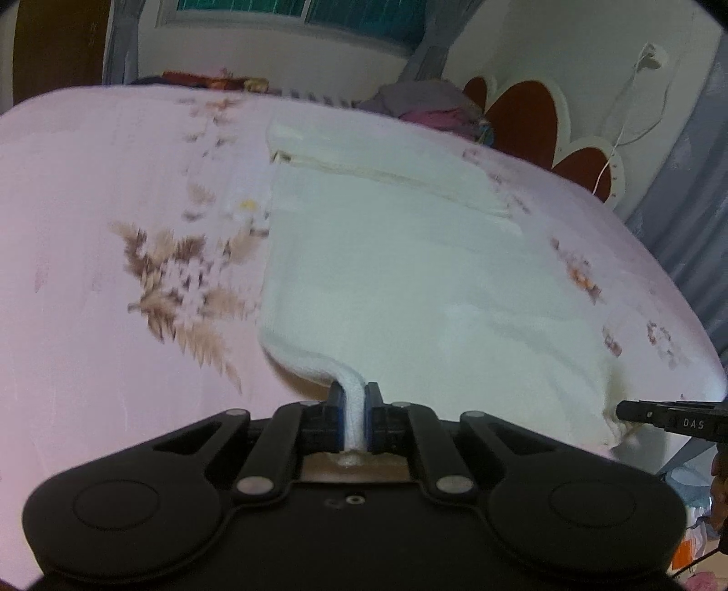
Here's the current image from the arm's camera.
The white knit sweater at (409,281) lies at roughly 301mm from the camera.
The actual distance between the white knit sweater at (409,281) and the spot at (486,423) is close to 217mm.
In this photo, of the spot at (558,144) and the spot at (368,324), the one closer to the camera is the spot at (368,324).
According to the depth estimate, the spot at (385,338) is 245mm from the camera.
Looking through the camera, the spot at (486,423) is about 92mm away.
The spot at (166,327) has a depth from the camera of 196mm.
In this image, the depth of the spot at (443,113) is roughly 1426mm.
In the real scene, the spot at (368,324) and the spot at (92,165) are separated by 380mm, point to point.
